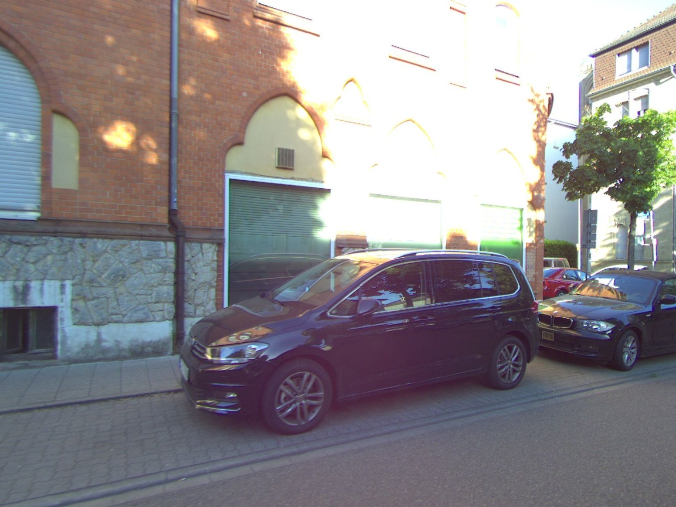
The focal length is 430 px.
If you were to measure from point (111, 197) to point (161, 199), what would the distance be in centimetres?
63

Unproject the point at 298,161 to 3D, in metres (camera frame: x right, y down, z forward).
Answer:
(-0.69, -1.59, 7.90)

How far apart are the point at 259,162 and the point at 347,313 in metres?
4.29

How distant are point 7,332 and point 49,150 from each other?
2.37 metres

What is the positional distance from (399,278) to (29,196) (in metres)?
5.09

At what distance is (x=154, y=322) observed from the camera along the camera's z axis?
6.50 metres

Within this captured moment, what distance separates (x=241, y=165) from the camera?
7451 mm

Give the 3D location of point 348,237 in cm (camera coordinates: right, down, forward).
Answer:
(22, -28, 819)

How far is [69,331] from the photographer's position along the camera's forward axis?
606cm

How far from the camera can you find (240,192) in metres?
22.5

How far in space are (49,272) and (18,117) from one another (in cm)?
202

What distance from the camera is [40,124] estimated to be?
19.8ft

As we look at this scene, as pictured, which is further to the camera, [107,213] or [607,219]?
[607,219]

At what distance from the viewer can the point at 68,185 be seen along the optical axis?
244 inches

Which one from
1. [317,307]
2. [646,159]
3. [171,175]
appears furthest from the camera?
[646,159]

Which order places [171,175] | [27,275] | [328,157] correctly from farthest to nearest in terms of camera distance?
[328,157], [171,175], [27,275]

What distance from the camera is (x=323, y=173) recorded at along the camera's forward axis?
8.15 metres

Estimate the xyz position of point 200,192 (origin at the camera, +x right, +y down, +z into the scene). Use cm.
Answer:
(-218, -94, 711)

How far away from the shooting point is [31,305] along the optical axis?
5965mm

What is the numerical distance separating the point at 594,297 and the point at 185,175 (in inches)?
266

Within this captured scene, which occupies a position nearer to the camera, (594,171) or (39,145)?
(39,145)

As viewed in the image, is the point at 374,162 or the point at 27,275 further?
the point at 374,162

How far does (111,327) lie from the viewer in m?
6.28
